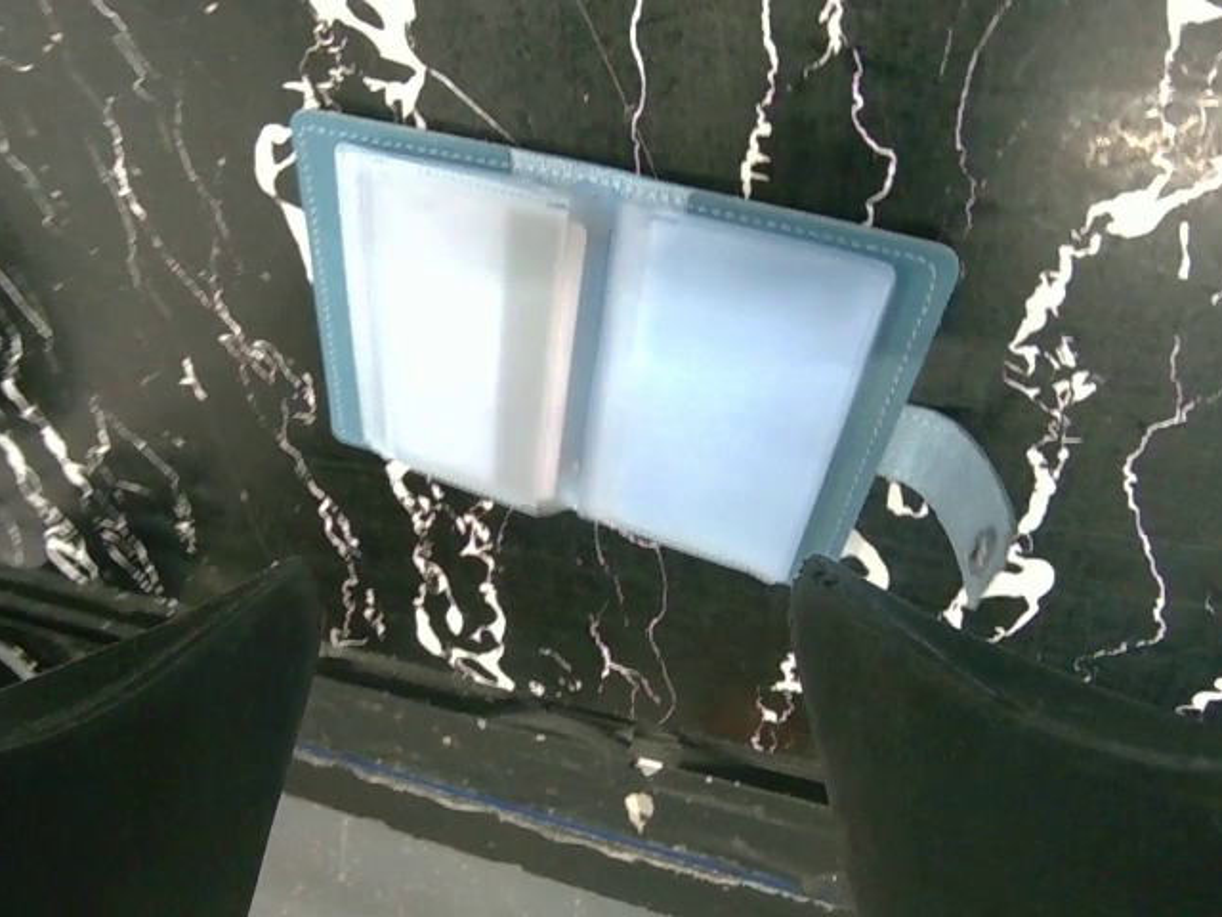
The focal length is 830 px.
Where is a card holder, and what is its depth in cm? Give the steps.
Pixel: (625, 344)
Edge pixels: (315, 290), (968, 439)
Apparent size = sqrt((968 - 315)^2 + (439 - 290)^2) = 670 px
Actual size: about 17.6 cm
Depth = focal length * actual size / apparent size = 830 * 17.6 / 670 = 21.8 cm
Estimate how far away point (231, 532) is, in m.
0.334
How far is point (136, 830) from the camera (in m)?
0.084
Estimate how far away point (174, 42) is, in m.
0.208
